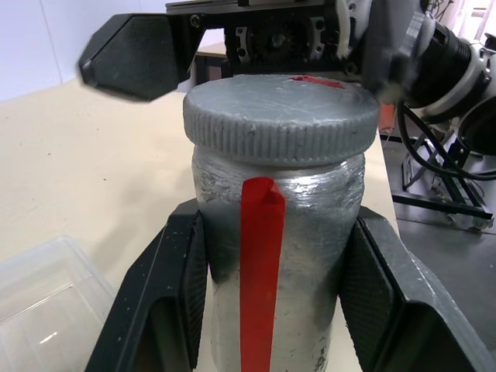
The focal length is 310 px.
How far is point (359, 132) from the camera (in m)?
0.064
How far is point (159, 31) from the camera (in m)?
0.112
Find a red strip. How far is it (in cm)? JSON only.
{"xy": [262, 201], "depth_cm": 6.3}
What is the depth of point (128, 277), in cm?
6.4
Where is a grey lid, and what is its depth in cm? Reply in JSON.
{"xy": [260, 119], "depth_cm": 6.0}
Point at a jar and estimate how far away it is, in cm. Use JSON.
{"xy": [298, 132], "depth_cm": 5.9}
